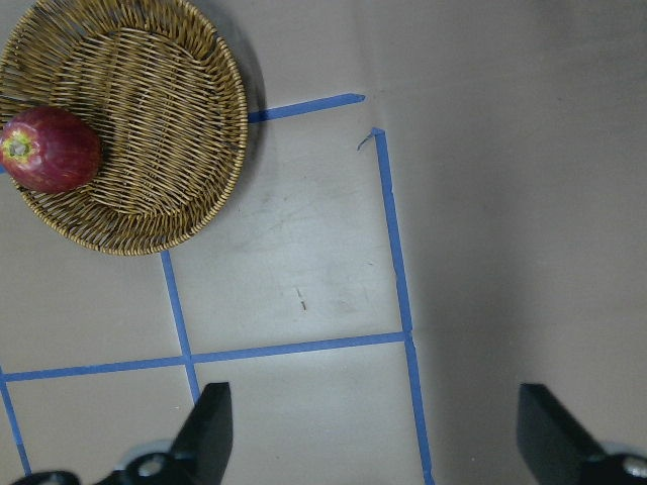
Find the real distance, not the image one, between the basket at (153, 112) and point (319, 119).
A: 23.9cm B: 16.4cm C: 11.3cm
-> B: 16.4cm
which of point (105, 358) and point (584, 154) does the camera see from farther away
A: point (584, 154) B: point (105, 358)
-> B: point (105, 358)
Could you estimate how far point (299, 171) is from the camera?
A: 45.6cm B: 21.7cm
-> A: 45.6cm
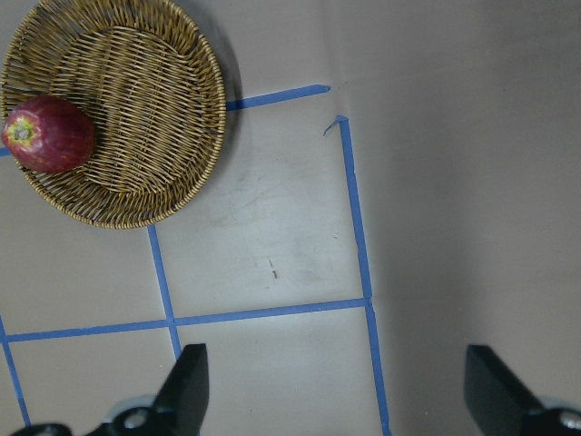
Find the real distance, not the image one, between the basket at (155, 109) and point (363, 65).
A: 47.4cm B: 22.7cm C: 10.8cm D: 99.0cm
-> B: 22.7cm
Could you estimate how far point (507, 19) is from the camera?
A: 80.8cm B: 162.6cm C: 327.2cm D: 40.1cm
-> D: 40.1cm
